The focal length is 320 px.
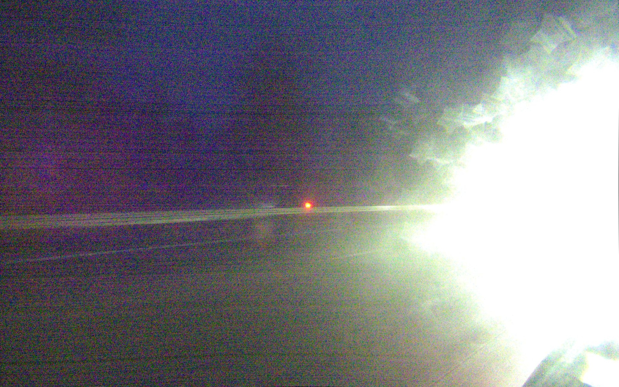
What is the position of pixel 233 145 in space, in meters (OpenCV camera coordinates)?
(-4.31, -2.58, 19.25)

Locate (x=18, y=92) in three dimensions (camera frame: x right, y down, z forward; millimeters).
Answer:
(-11245, -3676, 12544)

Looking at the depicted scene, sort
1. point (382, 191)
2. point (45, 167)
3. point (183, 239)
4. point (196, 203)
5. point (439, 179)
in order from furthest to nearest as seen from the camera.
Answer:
point (439, 179), point (196, 203), point (382, 191), point (45, 167), point (183, 239)

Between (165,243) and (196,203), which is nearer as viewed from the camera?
(165,243)

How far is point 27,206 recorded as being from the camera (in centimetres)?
936

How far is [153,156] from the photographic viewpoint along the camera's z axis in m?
50.2

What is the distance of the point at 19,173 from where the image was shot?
508 inches

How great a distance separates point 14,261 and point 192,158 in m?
65.9

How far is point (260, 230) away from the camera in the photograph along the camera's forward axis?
1198cm

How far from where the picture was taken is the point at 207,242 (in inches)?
356

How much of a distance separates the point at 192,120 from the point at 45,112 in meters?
59.5

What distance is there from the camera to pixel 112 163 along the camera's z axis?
37061 mm

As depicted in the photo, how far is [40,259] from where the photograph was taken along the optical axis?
6.84 meters

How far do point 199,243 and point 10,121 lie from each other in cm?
1004

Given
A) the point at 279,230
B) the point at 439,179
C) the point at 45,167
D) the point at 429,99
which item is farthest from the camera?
the point at 439,179

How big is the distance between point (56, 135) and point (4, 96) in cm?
204

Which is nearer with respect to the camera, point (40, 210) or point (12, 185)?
point (40, 210)

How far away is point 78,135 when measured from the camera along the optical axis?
43.2ft

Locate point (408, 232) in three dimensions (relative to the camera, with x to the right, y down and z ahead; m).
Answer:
(3.83, 1.50, 11.84)

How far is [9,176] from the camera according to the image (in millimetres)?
12643

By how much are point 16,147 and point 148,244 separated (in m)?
9.18

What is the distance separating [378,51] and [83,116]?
15.7m

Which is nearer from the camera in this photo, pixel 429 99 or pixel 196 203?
pixel 429 99
